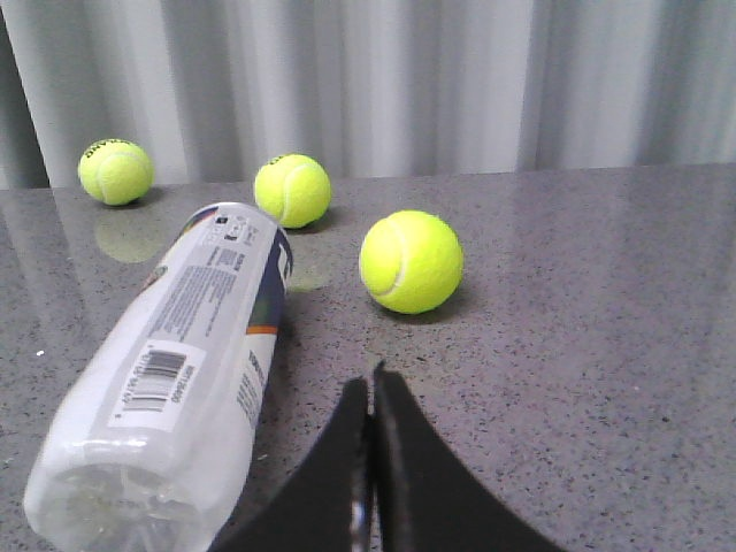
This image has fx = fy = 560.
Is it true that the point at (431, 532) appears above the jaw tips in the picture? No.
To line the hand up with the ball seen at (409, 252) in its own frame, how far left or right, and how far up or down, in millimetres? Right 23 millimetres, then down 44 millimetres.
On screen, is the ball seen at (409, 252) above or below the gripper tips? Above.
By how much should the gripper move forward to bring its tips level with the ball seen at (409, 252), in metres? 0.226 metres.
